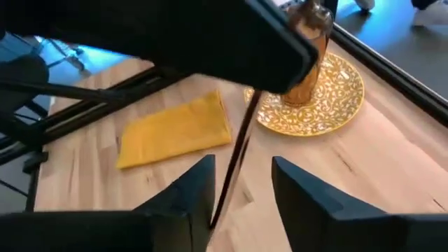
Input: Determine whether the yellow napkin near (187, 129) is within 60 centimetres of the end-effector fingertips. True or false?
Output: True.
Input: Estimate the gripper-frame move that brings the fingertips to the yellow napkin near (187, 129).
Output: Left by 8.4 centimetres, down by 10.8 centimetres, forward by 32.6 centimetres.
